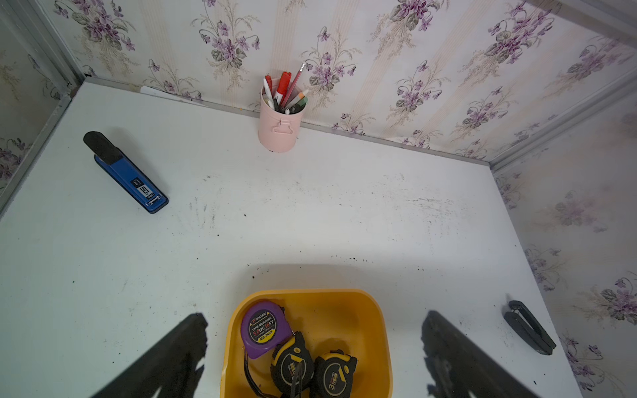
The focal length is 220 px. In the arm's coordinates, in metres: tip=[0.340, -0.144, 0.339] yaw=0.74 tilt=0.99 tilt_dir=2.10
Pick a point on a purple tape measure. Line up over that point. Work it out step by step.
Purple tape measure: pixel (266, 329)
Going straight down, the gripper lands at: (258, 323)
Error right in the picture ≈ 0.012 m
Error up in the picture ≈ -0.007 m
Picture right, in the arm's axes = (cos(yaw), sin(yaw)) = (cos(0.74), sin(0.74)) = (0.738, 0.674)
Picture up, in the arm's axes = (-sin(yaw), cos(yaw)) = (-0.674, 0.738)
Move = error right × picture right + error up × picture up = 0.012 × (0.738, 0.674) + (-0.007) × (-0.674, 0.738) = (0.014, 0.003) m
Goal = tip + move = (0.340, -0.144) + (0.014, 0.003) = (0.354, -0.141) m
Distance to move = √(0.014² + 0.003²) = 0.014 m
Already lined up (within 0.02 m)? 0.014 < 0.02, so yes
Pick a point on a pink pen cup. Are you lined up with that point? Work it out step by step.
Pink pen cup: pixel (279, 126)
Going straight down, the gripper lands at: (258, 323)
Error right in the picture ≈ 0.001 m
Error up in the picture ≈ 0.329 m
Picture right, in the arm's axes = (cos(yaw), sin(yaw)) = (cos(0.74), sin(0.74)) = (0.738, 0.674)
Picture up, in the arm's axes = (-sin(yaw), cos(yaw)) = (-0.674, 0.738)
Move = error right × picture right + error up × picture up = 0.001 × (0.738, 0.674) + 0.329 × (-0.674, 0.738) = (-0.221, 0.243) m
Goal = tip + move = (0.340, -0.144) + (-0.221, 0.243) = (0.119, 0.099) m
Distance to move = √((-0.221)² + 0.243²) = 0.328 m
Lined up (within 0.02 m)? 0.328 ≥ 0.02, so no
